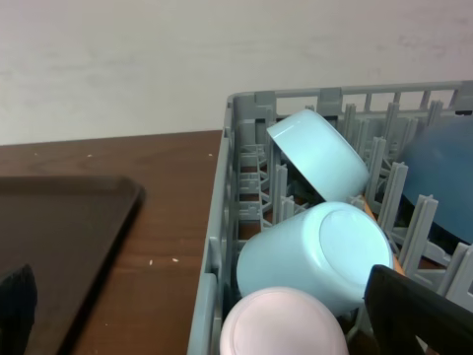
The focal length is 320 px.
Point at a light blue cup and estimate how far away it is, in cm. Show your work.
Position in the image: (313, 146)
Endpoints: (289, 116), (356, 195)
Size in the image = √((356 - 289)² + (195 - 116)²) = 104 px
Physical size ≈ 9.8 cm
Distance from the camera = focal length × physical size / size in the image = 320 × 9.8 / 104 = 30.2 cm
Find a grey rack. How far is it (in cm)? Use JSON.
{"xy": [252, 177], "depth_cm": 43.8}
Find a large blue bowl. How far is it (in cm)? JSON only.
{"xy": [462, 158], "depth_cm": 26.3}
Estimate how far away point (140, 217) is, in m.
0.406
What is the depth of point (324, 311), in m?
0.153
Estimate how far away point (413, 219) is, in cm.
25.5
